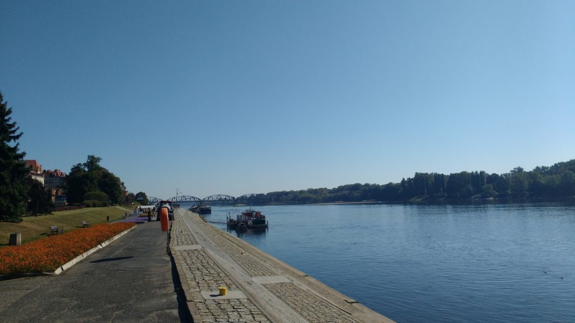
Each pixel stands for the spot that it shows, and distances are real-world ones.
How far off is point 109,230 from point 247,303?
96.7 feet

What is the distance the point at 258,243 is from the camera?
2338 inches

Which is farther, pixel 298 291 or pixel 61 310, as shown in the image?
pixel 298 291

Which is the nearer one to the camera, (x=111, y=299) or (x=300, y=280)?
(x=111, y=299)

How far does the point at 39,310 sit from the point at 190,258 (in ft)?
33.8

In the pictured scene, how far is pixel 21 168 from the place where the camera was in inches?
1549

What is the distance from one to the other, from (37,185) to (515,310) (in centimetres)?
5911

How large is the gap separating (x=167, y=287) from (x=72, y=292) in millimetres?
3318

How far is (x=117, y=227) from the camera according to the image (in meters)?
40.8

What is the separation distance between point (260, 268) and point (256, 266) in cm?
73

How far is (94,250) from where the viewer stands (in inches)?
967

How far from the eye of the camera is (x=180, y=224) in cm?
5828

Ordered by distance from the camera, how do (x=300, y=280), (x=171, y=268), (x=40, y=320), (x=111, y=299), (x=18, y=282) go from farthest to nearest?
(x=300, y=280) → (x=171, y=268) → (x=18, y=282) → (x=111, y=299) → (x=40, y=320)

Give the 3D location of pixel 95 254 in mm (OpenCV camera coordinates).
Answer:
(-12009, 5855, 23312)

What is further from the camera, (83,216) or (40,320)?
(83,216)

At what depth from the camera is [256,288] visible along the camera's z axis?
15.6 meters

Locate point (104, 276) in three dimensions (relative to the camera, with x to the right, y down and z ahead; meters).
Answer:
(-8.06, 5.05, 16.38)

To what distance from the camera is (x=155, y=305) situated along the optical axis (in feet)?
38.4

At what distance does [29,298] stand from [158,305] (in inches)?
192

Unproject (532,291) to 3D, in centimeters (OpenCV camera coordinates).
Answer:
(1628, 865, 2478)

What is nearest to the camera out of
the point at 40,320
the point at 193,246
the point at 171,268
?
the point at 40,320

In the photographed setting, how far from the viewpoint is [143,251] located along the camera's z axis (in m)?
24.5

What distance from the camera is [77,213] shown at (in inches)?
2336
